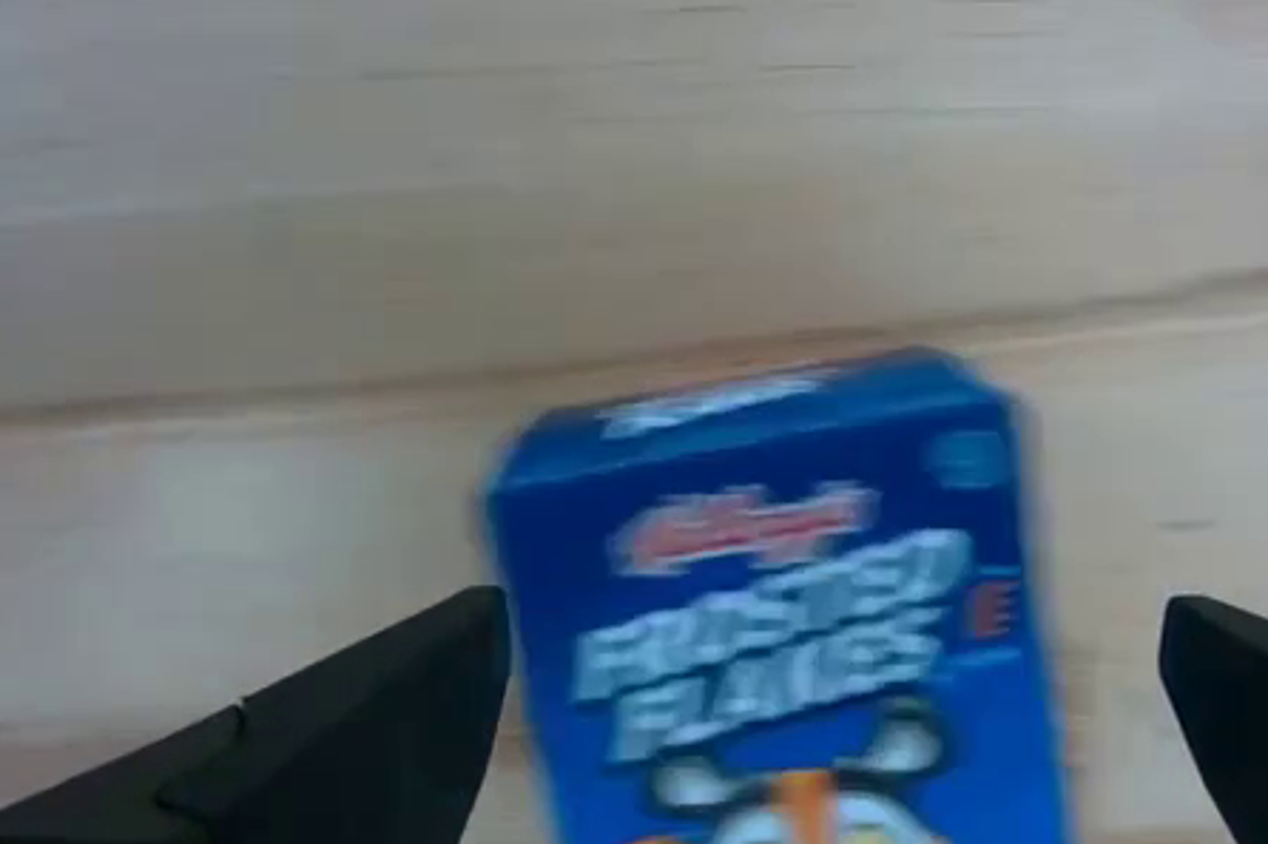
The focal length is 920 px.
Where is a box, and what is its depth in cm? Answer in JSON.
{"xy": [763, 547], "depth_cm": 12.2}
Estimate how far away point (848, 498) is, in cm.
12.2
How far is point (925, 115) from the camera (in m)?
0.15
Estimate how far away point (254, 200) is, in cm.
15.2
